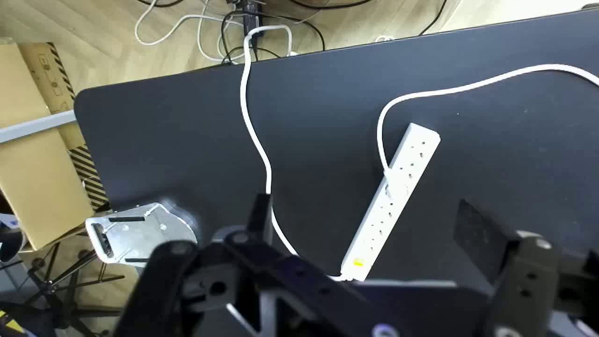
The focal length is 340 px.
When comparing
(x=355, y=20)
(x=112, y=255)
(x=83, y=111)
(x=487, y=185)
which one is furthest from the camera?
(x=355, y=20)

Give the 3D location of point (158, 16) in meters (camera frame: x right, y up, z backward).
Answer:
(-0.619, 0.671, -1.494)

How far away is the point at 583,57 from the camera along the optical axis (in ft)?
1.619

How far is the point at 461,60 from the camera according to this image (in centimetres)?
52.6

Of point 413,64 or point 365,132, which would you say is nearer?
point 413,64

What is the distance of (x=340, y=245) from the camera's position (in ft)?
2.300

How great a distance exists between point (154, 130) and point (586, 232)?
812 millimetres

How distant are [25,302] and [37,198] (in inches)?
43.78

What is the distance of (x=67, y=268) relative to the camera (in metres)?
2.276

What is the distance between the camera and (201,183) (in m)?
0.715

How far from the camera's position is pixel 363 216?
0.665 m

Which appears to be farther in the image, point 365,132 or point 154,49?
point 154,49

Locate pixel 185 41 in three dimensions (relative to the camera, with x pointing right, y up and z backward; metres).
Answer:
(-0.509, 0.565, -1.511)

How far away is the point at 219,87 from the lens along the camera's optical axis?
2.052ft

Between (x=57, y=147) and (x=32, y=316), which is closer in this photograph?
(x=57, y=147)

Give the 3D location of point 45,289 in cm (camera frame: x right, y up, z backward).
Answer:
(-163.4, -76.4, -219.4)

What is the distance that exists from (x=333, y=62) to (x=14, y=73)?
5.410ft

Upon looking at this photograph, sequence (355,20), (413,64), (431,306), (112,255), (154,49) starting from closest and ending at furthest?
(431,306) → (413,64) → (112,255) → (355,20) → (154,49)

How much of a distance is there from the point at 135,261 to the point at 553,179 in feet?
2.837

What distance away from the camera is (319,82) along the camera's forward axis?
58.3 centimetres

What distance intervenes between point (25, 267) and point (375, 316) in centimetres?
285.9

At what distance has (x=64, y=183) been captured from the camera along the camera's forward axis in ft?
5.379

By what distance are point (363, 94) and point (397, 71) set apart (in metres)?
0.064
